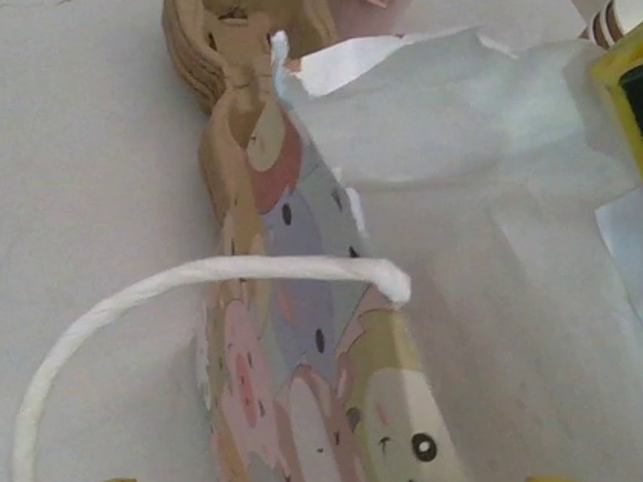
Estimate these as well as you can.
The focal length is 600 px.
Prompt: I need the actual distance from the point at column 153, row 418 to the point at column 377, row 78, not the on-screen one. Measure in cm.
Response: 25.8 centimetres

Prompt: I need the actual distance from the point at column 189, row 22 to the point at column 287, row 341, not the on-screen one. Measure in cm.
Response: 26.7 centimetres

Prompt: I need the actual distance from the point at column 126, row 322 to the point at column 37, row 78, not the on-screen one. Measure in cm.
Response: 17.9 centimetres

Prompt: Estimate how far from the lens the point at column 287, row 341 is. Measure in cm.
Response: 17.2 centimetres

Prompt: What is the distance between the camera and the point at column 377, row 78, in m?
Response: 0.166 metres

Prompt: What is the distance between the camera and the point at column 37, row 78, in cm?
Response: 40.9 centimetres

